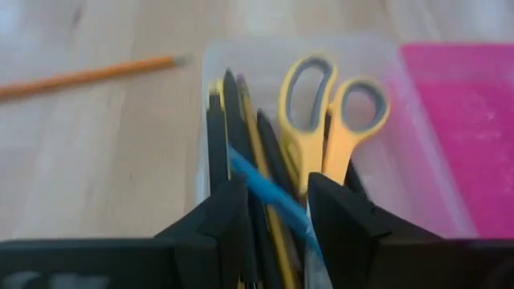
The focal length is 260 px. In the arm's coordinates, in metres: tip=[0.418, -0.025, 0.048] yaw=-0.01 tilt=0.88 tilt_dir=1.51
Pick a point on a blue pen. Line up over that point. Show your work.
Blue pen: pixel (261, 185)
Spot straight below the gripper: (271, 213)
Error right in the picture ≈ -0.006 m
Error up in the picture ≈ 0.013 m
Picture right, in the arm's axes = (cos(yaw), sin(yaw)) = (cos(-0.01), sin(-0.01)) = (1.000, -0.010)
Picture up, in the arm's axes = (-sin(yaw), cos(yaw)) = (0.010, 1.000)
Move = error right × picture right + error up × picture up = -0.006 × (1.000, -0.010) + 0.013 × (0.010, 1.000) = (-0.006, 0.013) m
Target = tip + move = (0.418, -0.025) + (-0.006, 0.013) = (0.412, -0.012) m
Distance to move = √((-0.006)² + 0.013²) = 0.014 m
Lined up before the move (within 0.02 m)? 0.014 < 0.02, so yes
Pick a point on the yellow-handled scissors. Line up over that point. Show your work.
Yellow-handled scissors: pixel (333, 120)
Spot straight below the gripper: (271, 213)
Error right in the picture ≈ 0.040 m
Error up in the picture ≈ 0.057 m
Picture right, in the arm's axes = (cos(yaw), sin(yaw)) = (cos(-0.01), sin(-0.01)) = (1.000, -0.010)
Picture up, in the arm's axes = (-sin(yaw), cos(yaw)) = (0.010, 1.000)
Move = error right × picture right + error up × picture up = 0.040 × (1.000, -0.010) + 0.057 × (0.010, 1.000) = (0.041, 0.057) m
Target = tip + move = (0.418, -0.025) + (0.041, 0.057) = (0.459, 0.032) m
Distance to move = √(0.041² + 0.057²) = 0.070 m
Lined up before the move (within 0.02 m)? 0.070 ≥ 0.02, so no
